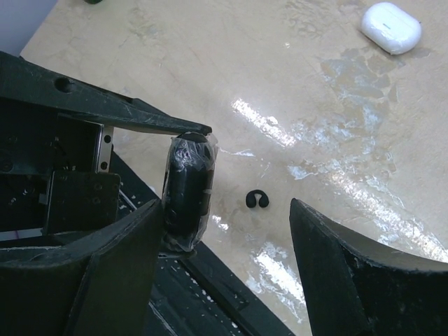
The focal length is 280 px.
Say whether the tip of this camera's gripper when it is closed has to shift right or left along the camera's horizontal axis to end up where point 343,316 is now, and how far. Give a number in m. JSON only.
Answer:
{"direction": "right", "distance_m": 0.034}

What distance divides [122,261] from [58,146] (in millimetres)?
132

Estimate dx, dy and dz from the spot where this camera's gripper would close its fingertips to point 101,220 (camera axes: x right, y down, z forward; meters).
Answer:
(-0.091, 0.017, 0.048)

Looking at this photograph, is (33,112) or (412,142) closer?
(33,112)

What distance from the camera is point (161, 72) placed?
0.406 m

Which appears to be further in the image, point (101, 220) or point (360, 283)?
point (101, 220)

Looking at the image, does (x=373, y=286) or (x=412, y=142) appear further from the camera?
(x=412, y=142)

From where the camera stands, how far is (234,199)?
34.1 centimetres

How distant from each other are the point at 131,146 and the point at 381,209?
13.13 inches

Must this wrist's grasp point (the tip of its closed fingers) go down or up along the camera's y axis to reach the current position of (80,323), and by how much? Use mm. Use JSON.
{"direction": "down", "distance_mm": 20}

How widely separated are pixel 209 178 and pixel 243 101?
230 millimetres

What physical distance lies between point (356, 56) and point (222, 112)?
0.176 metres

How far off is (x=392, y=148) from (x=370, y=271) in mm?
277

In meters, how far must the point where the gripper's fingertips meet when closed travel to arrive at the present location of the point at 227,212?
0.194

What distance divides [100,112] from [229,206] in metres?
0.218

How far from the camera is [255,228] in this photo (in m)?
0.327

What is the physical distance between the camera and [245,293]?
1.043 ft

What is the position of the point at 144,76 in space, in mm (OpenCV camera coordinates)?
(-129, -146, 415)

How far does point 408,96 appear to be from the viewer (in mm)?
300

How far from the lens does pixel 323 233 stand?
0.313 feet

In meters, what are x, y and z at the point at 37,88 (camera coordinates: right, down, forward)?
(-0.096, -0.042, 0.137)

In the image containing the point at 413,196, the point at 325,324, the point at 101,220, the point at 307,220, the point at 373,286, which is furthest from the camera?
the point at 413,196

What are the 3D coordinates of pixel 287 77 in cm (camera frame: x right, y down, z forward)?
(7.3, -12.0, 34.6)

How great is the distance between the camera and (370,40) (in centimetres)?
32.3

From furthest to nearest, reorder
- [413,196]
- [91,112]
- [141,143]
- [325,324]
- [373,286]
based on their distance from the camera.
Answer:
[141,143] → [413,196] → [91,112] → [325,324] → [373,286]

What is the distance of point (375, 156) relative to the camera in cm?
30.0

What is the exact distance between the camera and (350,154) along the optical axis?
0.308 m
